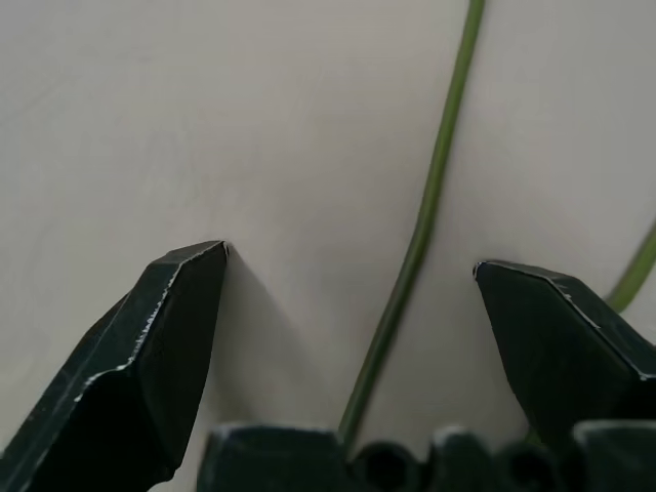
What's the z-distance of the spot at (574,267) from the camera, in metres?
0.099 m.
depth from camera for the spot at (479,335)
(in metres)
0.096 m.
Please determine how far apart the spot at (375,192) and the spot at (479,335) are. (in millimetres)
43 mm.
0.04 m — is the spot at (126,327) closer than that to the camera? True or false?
False.
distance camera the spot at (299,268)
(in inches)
3.9 in.
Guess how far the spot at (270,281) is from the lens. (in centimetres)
9.9 cm.
